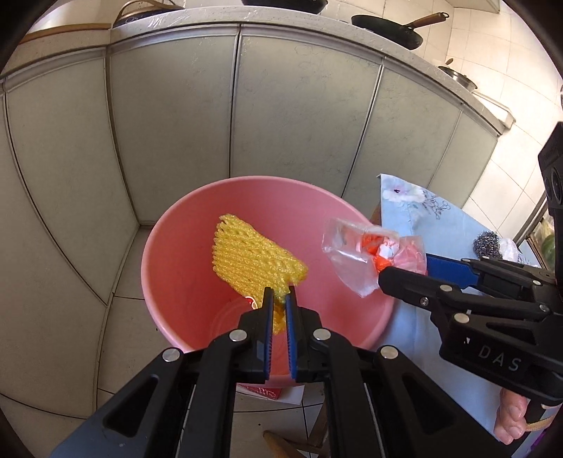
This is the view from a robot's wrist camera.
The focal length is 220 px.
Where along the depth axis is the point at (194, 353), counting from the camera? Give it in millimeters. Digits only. 73
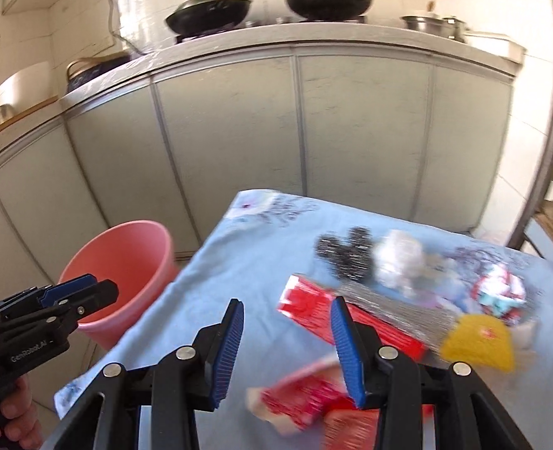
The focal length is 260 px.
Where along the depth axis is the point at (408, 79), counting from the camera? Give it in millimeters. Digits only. 570
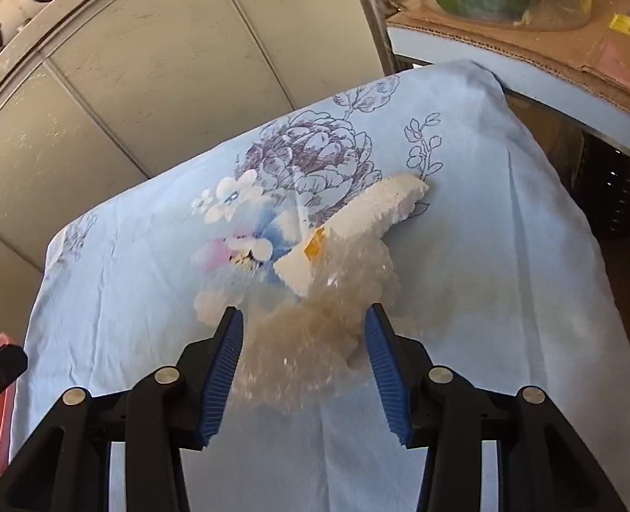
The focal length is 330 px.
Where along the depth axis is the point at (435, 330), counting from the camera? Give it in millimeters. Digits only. 146
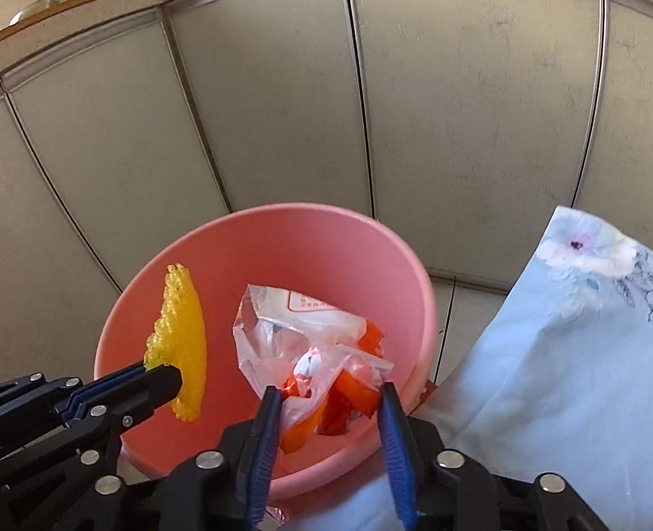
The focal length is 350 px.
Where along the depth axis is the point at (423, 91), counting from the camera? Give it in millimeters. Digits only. 512
